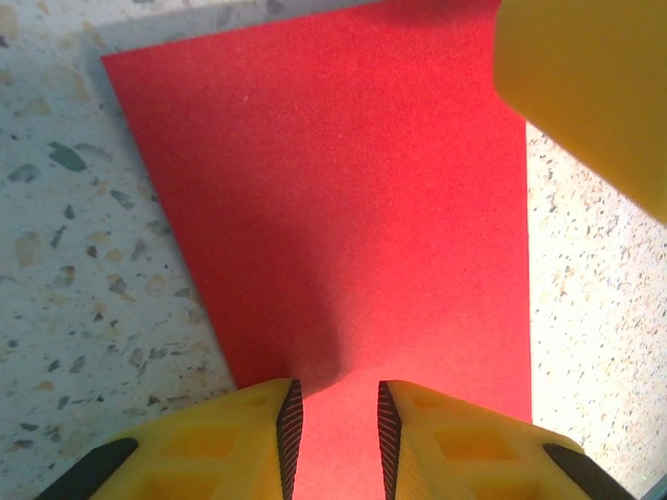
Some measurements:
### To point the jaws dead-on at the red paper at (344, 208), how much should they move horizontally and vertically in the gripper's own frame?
1 mm right / 41 mm up

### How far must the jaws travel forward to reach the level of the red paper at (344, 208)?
14 mm

